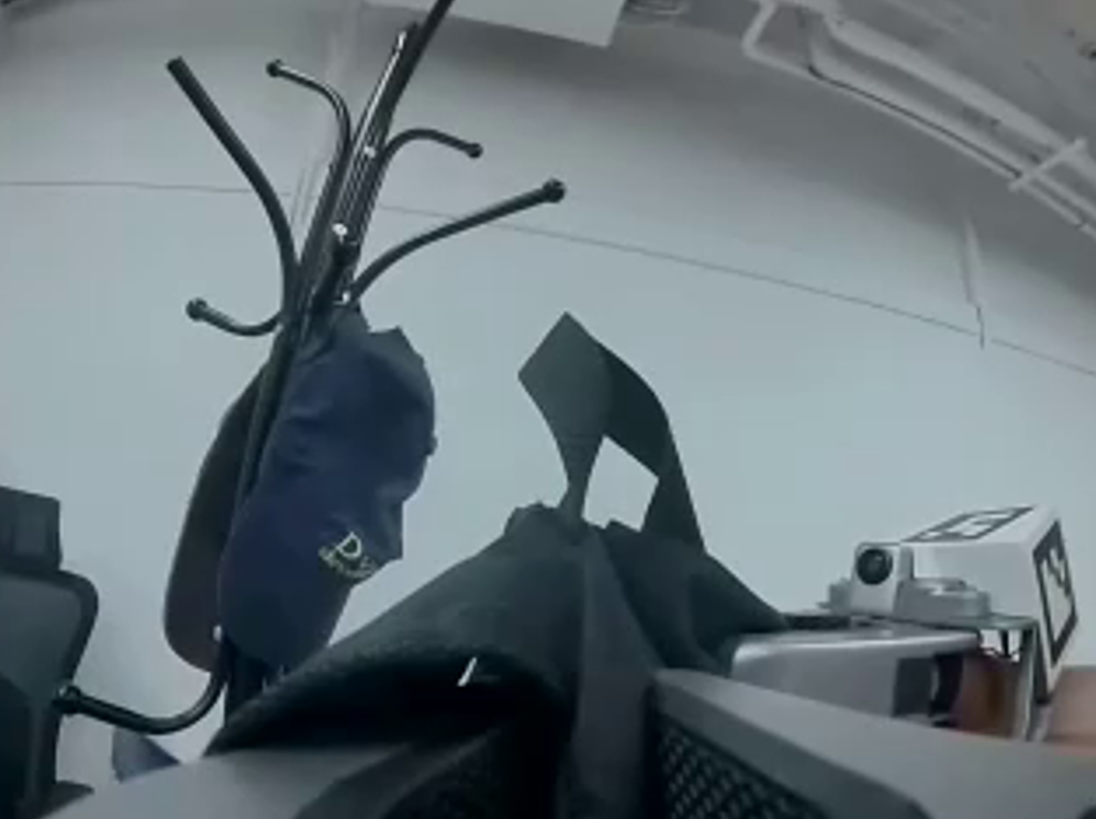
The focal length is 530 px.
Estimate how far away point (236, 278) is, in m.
1.331
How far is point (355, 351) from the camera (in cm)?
36.8
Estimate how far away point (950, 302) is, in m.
1.863
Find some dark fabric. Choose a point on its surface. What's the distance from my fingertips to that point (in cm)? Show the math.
Where the fingertips would meet: at (613, 638), depth: about 11.0 cm
Dark fabric: at (348, 446), depth: about 35.8 cm
Forward = object depth - fingertip depth = 35.8 - 11.0 = 24.8 cm
Right of the fingertips: about -17.1 cm
Down from the fingertips: about -1.7 cm
Distance = sqrt(forward^2 + right^2 + down^2) = sqrt(24.8^2 + (-17.1)^2 + (-1.7)^2) = 30.2 cm
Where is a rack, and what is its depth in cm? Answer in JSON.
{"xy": [327, 278], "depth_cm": 40.1}
